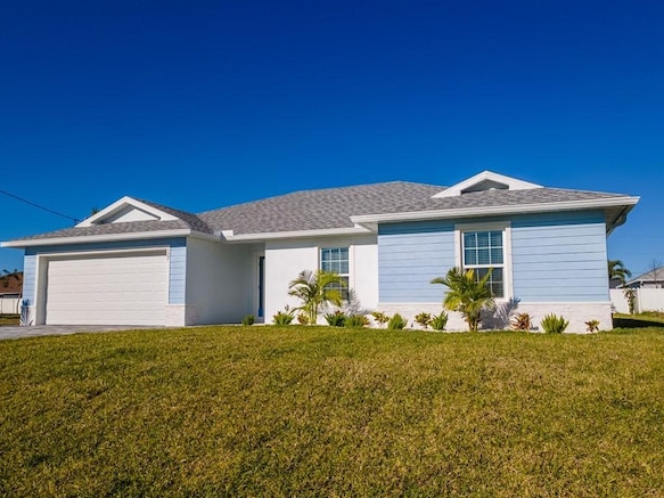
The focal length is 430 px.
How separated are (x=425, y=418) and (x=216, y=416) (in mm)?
2162

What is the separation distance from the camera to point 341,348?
22.7 feet

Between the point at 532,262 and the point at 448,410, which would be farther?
the point at 532,262

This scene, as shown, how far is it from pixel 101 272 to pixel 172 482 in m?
12.6

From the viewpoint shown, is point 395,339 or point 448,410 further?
point 395,339

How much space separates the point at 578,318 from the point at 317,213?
8402 millimetres

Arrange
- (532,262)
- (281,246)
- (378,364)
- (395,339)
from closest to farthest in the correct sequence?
(378,364) → (395,339) → (532,262) → (281,246)

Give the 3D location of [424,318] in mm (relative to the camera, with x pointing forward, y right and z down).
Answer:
(10594, 2246, 1695)

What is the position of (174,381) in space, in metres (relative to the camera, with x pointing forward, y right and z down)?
(5.55, -2.03, 1.71)

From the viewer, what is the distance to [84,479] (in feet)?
12.0

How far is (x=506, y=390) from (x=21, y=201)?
26.3 m

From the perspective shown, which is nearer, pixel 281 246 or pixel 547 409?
pixel 547 409

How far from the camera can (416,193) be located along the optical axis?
15190 mm

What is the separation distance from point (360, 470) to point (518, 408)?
185cm

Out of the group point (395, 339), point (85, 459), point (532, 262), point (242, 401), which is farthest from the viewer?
point (532, 262)

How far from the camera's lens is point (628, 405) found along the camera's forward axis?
438cm

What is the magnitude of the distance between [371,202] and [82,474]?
12.5m

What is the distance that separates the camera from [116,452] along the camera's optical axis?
4.02m

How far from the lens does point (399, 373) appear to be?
5441mm

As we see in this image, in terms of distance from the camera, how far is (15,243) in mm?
14825

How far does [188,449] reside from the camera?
13.2 ft

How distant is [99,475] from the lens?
370cm

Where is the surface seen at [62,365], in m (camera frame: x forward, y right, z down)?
(6.39, -4.04, 1.74)
